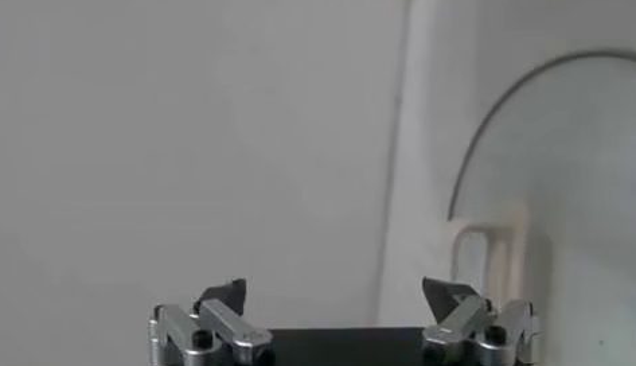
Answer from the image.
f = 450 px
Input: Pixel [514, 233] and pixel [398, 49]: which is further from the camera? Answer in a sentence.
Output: Pixel [398, 49] is more distant.
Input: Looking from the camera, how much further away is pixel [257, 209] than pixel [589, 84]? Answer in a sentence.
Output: That's about 36.5cm.
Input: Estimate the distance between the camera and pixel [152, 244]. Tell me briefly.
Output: Around 61.1cm.
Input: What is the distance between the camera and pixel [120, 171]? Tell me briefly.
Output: Looks like 58.9cm.
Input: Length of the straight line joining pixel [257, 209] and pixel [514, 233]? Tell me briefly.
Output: Somewhere around 37.5cm.
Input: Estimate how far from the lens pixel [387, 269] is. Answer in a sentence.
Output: I'd say 61.3cm.
